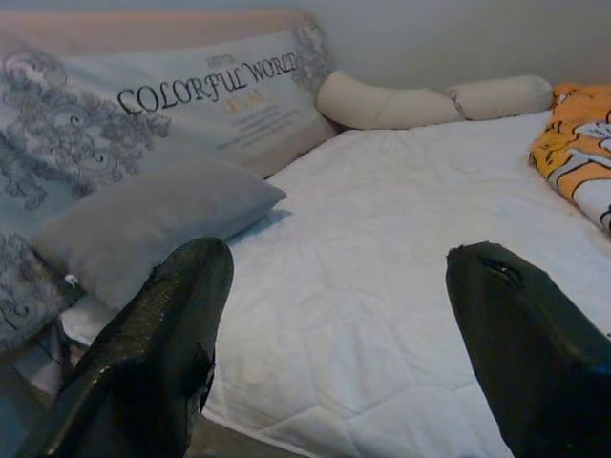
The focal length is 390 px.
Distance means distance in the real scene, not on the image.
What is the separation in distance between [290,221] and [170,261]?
70.3cm

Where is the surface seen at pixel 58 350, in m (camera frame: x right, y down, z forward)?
(-0.433, 0.205, 0.672)

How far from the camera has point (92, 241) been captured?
596 millimetres

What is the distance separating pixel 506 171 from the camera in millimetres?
799

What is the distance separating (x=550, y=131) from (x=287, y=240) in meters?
0.687

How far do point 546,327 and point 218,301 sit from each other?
0.066 metres

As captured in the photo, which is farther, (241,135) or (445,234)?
(241,135)

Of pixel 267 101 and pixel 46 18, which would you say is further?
pixel 267 101

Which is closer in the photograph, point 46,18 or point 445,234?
point 445,234

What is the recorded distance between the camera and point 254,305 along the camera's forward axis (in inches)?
21.58

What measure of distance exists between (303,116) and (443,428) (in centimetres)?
107.5

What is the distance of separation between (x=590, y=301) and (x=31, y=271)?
0.806 m

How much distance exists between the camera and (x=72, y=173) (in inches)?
28.63

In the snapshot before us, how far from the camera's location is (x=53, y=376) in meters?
0.671

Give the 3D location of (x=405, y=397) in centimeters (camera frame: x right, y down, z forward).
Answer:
(9.3, 16.3, 38.5)

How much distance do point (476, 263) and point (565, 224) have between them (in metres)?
0.591

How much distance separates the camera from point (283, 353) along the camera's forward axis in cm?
46.3

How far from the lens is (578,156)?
2.171 feet

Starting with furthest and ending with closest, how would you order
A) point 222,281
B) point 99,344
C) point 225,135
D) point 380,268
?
point 225,135
point 380,268
point 222,281
point 99,344

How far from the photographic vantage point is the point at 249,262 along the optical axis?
0.659 meters

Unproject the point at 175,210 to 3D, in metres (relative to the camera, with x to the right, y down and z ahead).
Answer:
(-0.225, -0.035, 0.653)

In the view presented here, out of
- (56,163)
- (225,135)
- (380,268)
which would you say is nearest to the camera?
(380,268)

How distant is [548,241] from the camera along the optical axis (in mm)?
541
